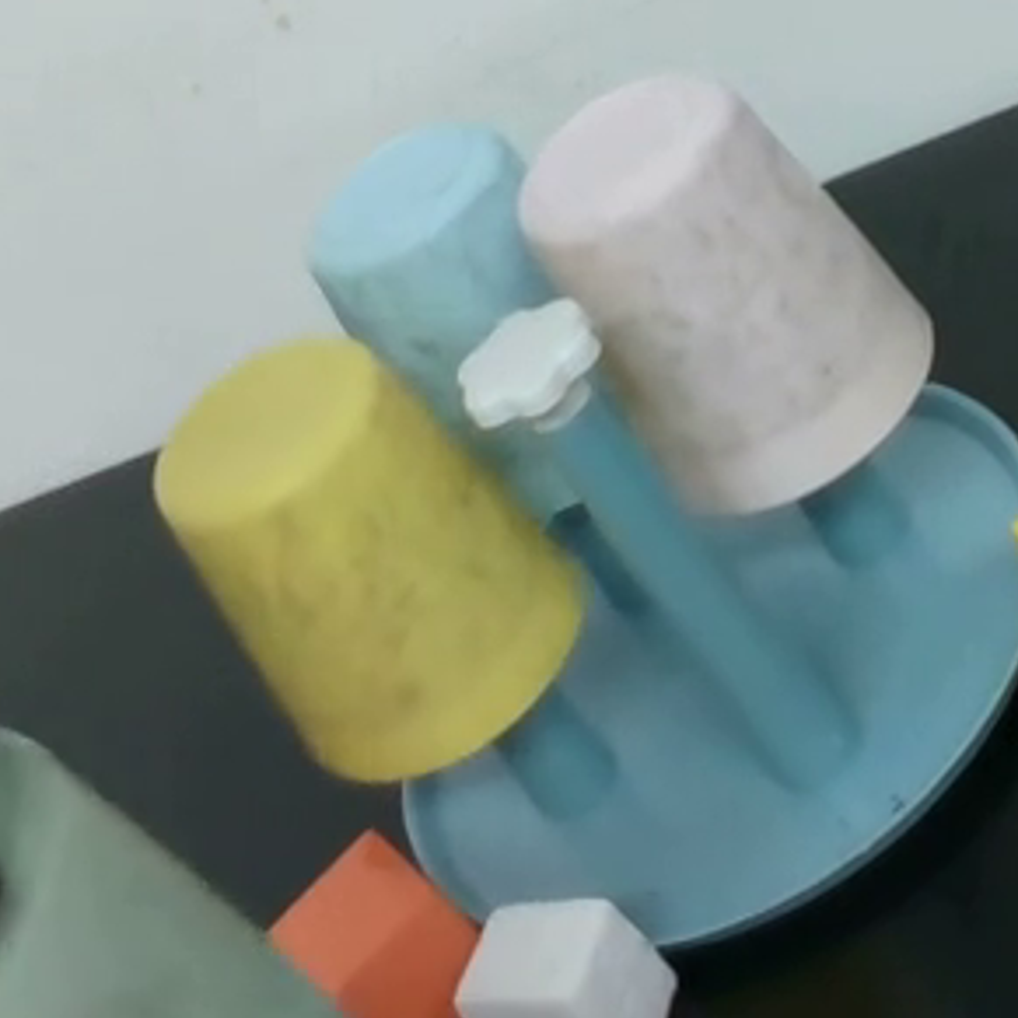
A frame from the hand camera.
How wide is the pinkish cup seen at (729, 295), for grasping purposes, in millimeters? Leave out the unit.
Answer: 56
Of the two, the yellow cup seen at (362, 550) and the light blue cup seen at (411, 239), which is closest to the camera?
Answer: yellow cup
Camera distance of the pinkish cup seen at (729, 295), in millimeters? Leave out the unit.
Answer: 397
I need the length of the pinkish cup seen at (729, 295). Answer in millimeters. Leave out the unit.
Answer: 87
What depth would a depth sensor at the camera report for the stand, in millimeters? Leave out the unit.
Answer: 423
